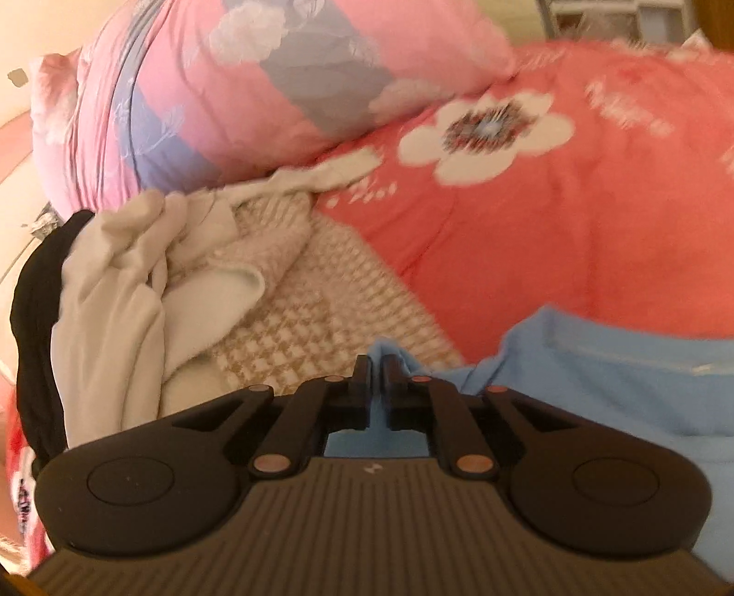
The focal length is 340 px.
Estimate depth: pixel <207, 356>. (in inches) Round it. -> I'd estimate 7 inches.
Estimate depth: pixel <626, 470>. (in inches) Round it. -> I'd estimate 2 inches.
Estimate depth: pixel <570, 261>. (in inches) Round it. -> I'd estimate 8 inches.
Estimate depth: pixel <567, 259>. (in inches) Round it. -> I'd estimate 8 inches.
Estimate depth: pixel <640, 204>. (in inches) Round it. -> I'd estimate 8 inches.
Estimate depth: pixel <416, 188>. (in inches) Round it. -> I'd estimate 14 inches.
